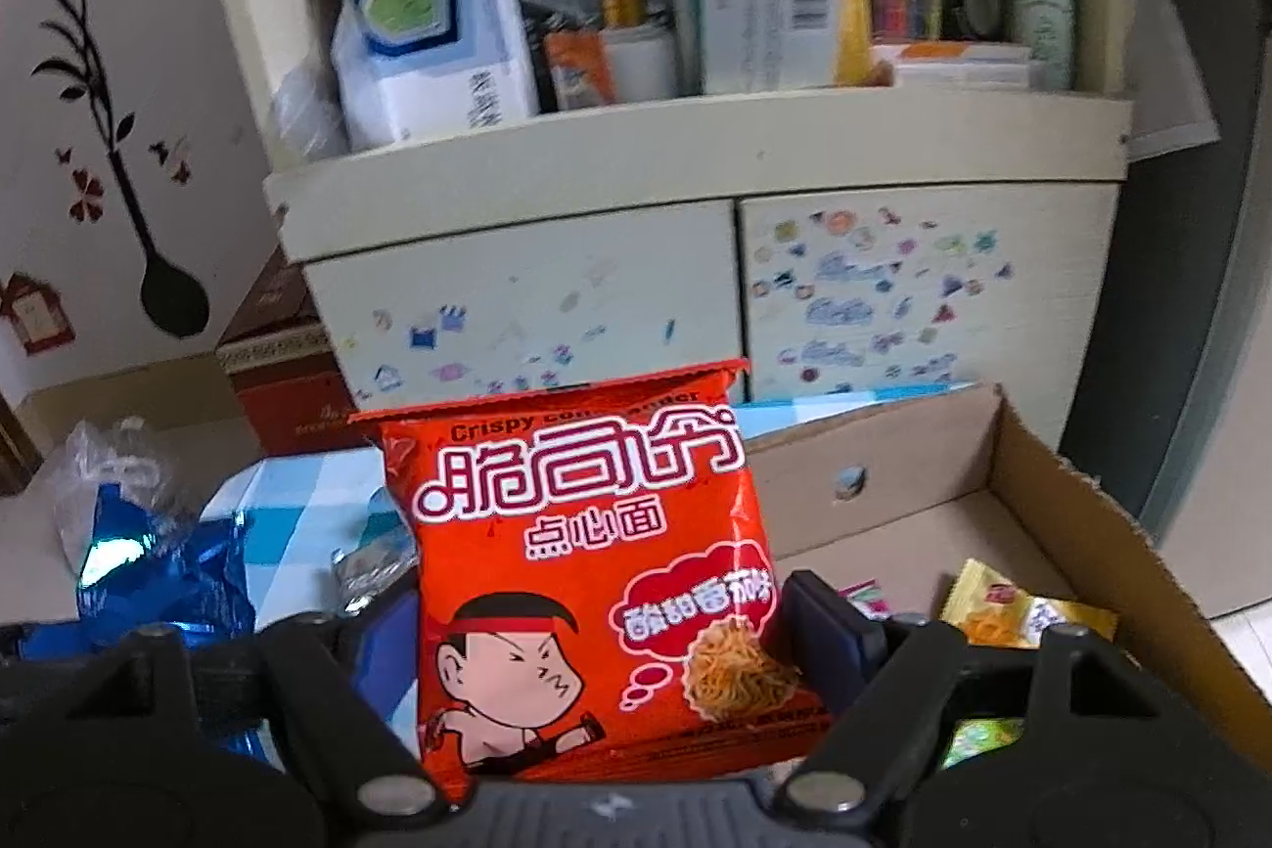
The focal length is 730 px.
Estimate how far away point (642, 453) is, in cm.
13.5
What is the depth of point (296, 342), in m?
0.649
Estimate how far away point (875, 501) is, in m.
0.352
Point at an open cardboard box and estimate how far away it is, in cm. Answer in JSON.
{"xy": [1110, 535], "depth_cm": 27.4}
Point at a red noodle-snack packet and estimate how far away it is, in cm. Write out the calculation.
Pixel: (591, 584)
Opposite edges: (420, 618), (769, 548)
Apparent span = √((769 − 420)² + (618 − 548)²) = 356 px
Physical span ≈ 6.2 cm
Depth = focal length × physical span ÷ apparent span = 730 × 6.2 ÷ 356 = 12.7 cm
